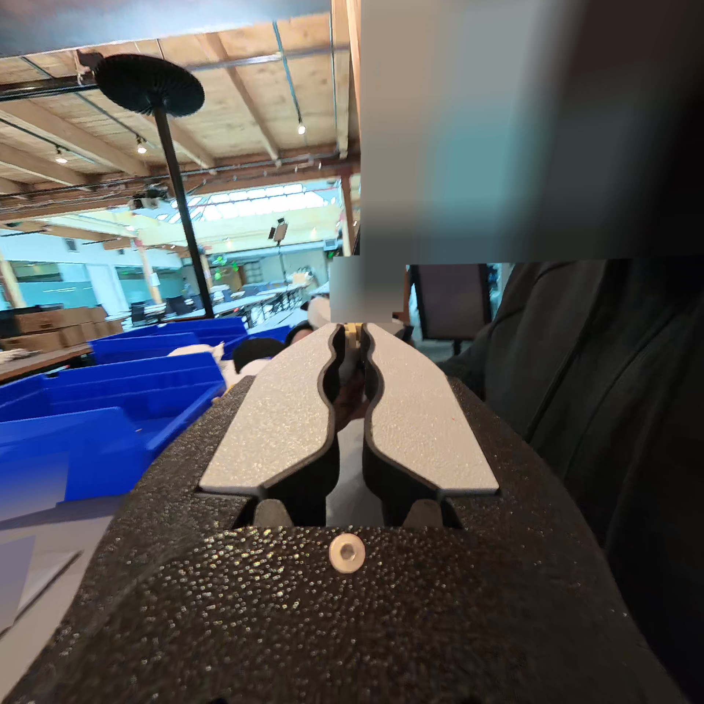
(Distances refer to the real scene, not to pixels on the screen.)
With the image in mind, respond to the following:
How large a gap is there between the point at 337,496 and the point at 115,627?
25.0 cm

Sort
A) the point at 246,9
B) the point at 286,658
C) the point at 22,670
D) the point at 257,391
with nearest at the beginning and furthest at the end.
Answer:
the point at 286,658 → the point at 257,391 → the point at 22,670 → the point at 246,9

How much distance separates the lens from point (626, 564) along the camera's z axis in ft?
0.448

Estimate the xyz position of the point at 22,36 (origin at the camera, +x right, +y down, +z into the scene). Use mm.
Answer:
(-1761, -1690, 1580)

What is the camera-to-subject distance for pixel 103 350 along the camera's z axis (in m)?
0.687

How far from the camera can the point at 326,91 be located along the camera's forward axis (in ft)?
13.182

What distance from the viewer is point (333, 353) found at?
0.344ft

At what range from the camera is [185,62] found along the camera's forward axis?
3064 mm

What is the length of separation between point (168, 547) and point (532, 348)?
0.884 feet

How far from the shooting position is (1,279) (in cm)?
466.4

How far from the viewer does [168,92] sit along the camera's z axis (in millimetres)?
1296

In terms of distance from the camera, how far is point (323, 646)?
1.56 inches

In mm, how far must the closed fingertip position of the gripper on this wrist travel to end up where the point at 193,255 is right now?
1613

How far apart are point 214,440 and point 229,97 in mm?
5147

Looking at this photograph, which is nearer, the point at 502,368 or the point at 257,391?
the point at 257,391

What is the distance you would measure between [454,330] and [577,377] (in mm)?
730

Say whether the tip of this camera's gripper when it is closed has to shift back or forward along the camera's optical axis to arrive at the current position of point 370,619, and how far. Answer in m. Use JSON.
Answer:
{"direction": "back", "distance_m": 0.101}

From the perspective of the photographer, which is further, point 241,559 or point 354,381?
point 354,381

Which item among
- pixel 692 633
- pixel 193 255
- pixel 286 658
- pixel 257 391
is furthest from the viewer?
pixel 193 255

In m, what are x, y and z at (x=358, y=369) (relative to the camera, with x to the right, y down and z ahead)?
(0.005, 0.013, 0.223)

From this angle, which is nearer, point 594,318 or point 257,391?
point 257,391

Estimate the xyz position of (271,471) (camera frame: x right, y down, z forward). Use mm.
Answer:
(-18, 27, 66)

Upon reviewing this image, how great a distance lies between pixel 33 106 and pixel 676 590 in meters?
6.107

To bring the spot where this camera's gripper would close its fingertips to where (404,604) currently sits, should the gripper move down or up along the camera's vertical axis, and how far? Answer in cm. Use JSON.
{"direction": "down", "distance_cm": 4.8}

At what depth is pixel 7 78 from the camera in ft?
10.254

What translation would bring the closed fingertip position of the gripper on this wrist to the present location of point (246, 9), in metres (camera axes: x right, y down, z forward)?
(-0.586, -1.898, 1.502)

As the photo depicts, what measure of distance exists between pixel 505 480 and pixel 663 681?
0.101 ft
